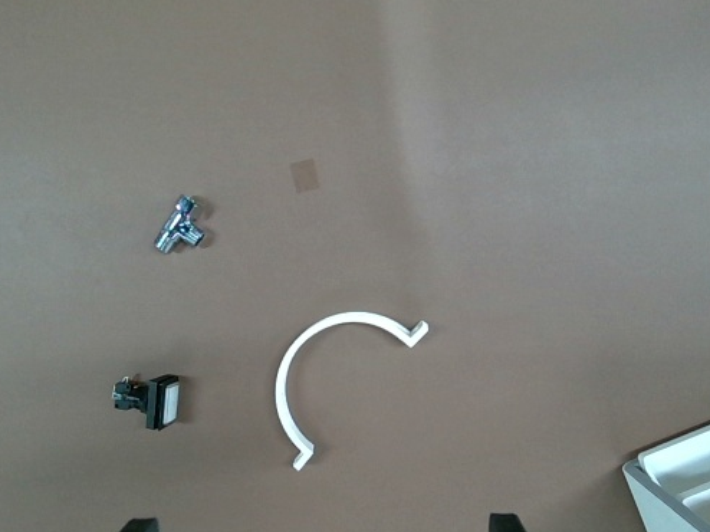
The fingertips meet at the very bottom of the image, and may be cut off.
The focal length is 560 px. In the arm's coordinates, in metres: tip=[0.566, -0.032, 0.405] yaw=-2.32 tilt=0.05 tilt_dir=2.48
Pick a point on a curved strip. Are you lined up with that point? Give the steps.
Curved strip: pixel (407, 335)
Spot straight below the gripper: (351, 323)
Offset right in the image ≈ 0.057 m
Offset up in the image ≈ -0.013 m
Image right, in the arm's axes = (cos(yaw), sin(yaw)) = (cos(-2.32), sin(-2.32)) = (-0.681, -0.732)
Image up, in the arm's axes = (-sin(yaw), cos(yaw)) = (0.732, -0.681)
Move = offset right × image right + offset up × image up = 0.057 × (-0.681, -0.732) + (-0.013) × (0.732, -0.681) = (-0.048, -0.033) m
New position = tip + move = (0.566, -0.032) + (-0.048, -0.033) = (0.518, -0.065) m
Length of the move = √((-0.048)² + (-0.033)²) = 0.058 m
Lined up (within 0.02 m)? 0.058 ≥ 0.02, so no
